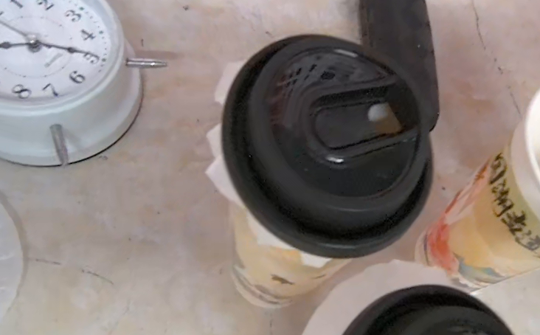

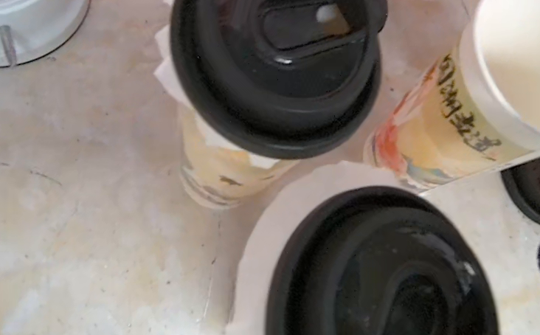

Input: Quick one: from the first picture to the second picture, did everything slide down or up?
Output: up
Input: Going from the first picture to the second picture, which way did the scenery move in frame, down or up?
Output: up
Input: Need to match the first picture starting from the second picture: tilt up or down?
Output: up
